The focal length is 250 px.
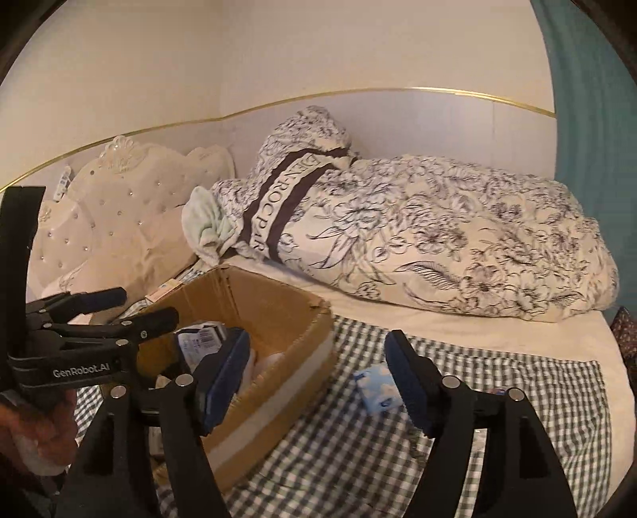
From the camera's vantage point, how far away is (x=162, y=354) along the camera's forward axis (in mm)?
321

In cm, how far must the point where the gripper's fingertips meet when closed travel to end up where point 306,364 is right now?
14.9

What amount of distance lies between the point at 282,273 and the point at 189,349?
37.0 centimetres

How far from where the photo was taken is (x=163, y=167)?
1164mm

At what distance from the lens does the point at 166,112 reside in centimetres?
113.0

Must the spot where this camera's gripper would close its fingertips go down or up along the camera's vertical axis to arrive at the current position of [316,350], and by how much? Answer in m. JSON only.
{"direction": "down", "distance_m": 0.059}

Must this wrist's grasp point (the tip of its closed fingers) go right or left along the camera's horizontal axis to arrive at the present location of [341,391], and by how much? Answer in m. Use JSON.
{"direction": "right", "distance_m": 0.035}

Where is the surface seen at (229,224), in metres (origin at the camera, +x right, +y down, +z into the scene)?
(-0.266, -0.131, 0.700)

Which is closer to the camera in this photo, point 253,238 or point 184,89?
point 253,238

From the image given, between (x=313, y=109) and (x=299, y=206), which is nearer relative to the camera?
(x=299, y=206)

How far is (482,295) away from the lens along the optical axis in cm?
39.8

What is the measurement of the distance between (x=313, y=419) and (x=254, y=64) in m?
1.812

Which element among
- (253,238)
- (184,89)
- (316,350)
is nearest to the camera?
(316,350)

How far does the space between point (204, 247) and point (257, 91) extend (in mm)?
1219

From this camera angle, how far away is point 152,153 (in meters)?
1.104

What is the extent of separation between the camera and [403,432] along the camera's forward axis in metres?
0.262

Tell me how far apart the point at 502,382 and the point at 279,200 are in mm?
586

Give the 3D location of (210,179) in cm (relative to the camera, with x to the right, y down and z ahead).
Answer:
(-72.7, -59.4, 147.0)

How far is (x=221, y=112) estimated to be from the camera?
1478 mm

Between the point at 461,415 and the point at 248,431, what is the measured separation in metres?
0.199

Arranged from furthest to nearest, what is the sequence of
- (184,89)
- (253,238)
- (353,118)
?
(184,89), (353,118), (253,238)

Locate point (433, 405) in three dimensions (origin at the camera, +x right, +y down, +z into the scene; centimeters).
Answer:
(4.5, 5.3, 7.7)

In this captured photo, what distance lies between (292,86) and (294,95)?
0.060 meters

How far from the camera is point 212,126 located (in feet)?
4.797

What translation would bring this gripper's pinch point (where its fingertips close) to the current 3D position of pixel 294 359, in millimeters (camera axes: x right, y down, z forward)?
(-25, 56, 107)

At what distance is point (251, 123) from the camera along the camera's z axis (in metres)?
1.394

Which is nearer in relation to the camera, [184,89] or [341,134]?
[341,134]
